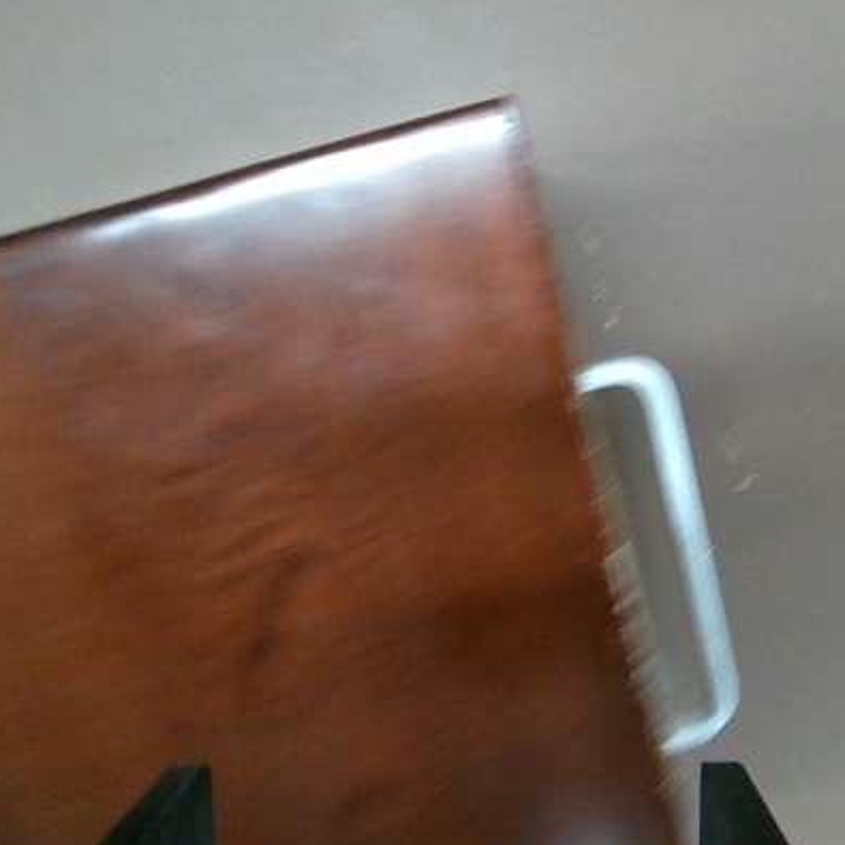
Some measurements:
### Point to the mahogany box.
x=249, y=525

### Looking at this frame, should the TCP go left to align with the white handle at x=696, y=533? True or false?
false

